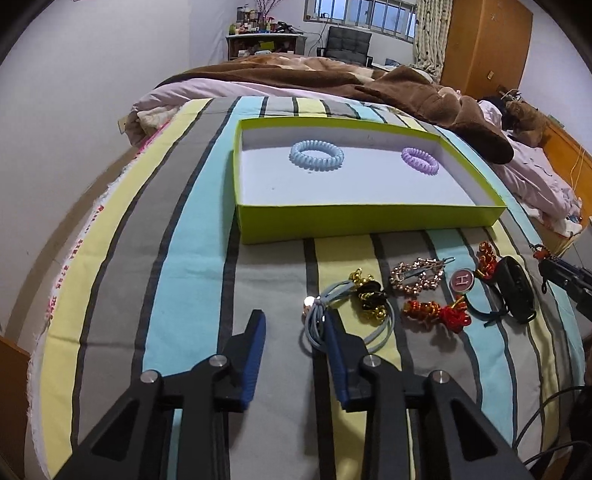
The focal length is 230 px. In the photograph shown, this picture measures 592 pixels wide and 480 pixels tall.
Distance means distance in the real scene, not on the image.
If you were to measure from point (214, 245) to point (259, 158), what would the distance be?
0.116 meters

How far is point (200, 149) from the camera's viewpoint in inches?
9.46

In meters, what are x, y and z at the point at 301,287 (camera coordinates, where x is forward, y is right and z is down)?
(0.140, 0.004, 0.029)

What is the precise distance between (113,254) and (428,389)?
207mm

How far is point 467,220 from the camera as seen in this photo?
0.184 m

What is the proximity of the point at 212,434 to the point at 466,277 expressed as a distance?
0.601 ft

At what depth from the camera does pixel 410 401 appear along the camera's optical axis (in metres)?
0.058

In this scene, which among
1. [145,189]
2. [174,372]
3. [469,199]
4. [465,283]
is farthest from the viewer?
[469,199]

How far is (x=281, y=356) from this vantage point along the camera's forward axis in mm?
112

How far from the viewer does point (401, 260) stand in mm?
160

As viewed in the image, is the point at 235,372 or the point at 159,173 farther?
the point at 159,173

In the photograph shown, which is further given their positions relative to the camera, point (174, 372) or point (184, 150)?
point (184, 150)

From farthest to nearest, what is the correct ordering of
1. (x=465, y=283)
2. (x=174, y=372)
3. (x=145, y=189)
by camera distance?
(x=145, y=189) > (x=465, y=283) > (x=174, y=372)

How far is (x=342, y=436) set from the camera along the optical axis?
3.30 inches

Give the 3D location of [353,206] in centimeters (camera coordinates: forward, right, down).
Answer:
(14.3, 3.6, -2.1)

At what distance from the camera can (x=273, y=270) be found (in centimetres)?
14.6

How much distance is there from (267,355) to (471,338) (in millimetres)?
140

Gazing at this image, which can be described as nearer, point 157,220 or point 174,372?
point 174,372

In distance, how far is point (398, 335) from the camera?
0.404 feet

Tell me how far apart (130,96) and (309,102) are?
4.247 ft

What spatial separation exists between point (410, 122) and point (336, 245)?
0.384 m

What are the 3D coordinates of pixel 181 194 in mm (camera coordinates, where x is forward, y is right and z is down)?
(186, -100, -41)

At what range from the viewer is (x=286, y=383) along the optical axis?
10.2 centimetres
